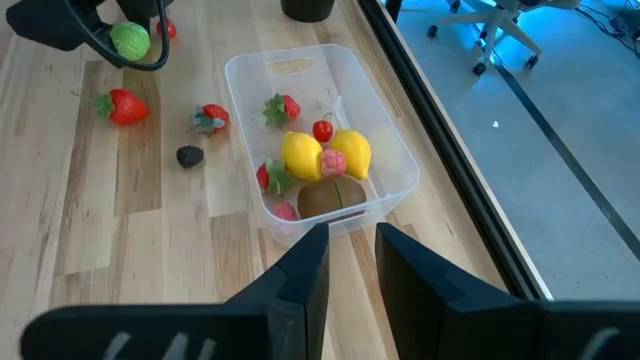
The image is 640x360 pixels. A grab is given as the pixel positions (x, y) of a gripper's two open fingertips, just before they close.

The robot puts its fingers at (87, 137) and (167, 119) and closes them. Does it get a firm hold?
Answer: No

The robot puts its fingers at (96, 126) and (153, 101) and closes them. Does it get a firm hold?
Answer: Yes

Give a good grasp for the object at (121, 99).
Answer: [[86, 122], [164, 107]]

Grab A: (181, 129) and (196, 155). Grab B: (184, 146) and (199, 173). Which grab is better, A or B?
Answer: B

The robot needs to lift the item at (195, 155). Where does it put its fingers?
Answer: [[174, 179], [204, 140]]

